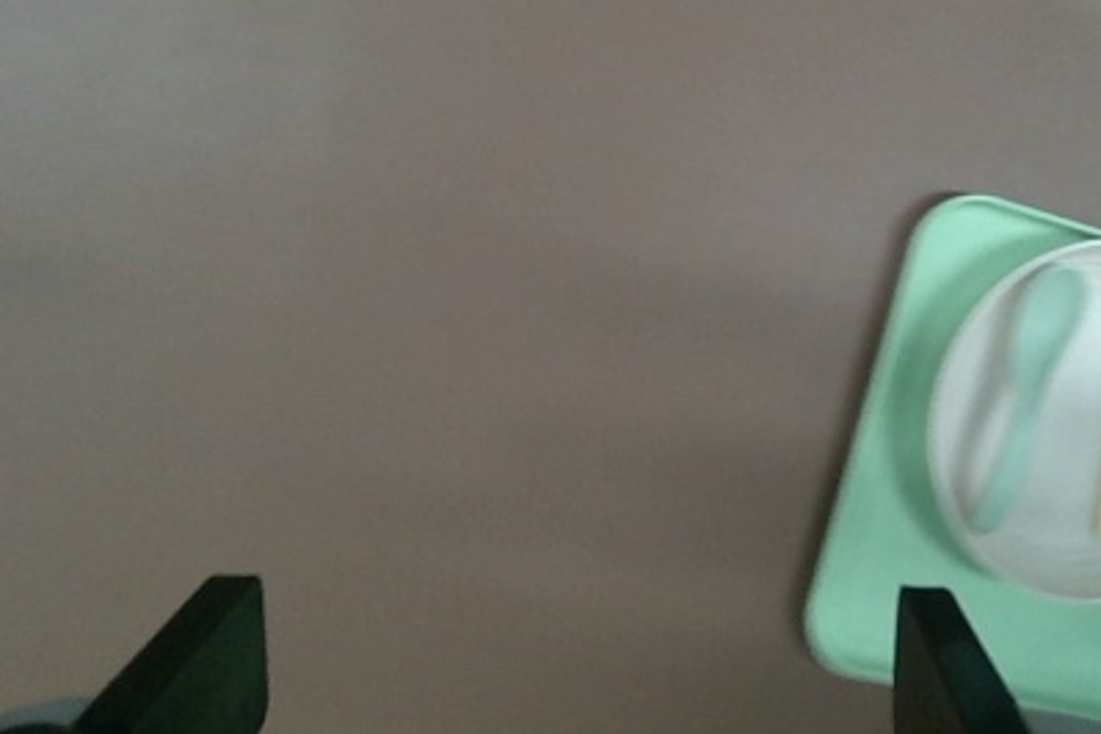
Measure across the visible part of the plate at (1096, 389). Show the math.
Actual size ~ 19.5 cm
Endpoints: (1096, 241), (1096, 600)
Size in pixels = 600 - 241 = 359 px
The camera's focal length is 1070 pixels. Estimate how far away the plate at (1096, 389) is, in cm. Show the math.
Distance from the camera = focal length * actual size / size in pixels = 1070 * 19.5 / 359 = 58.1 cm
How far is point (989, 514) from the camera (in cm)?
57.3
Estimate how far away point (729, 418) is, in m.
0.558
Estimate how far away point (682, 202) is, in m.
0.546
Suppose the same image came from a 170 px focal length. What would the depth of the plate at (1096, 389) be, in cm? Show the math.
Distance from the camera = focal length * actual size / size in pixels = 170 * 19.5 / 359 = 9.2 cm
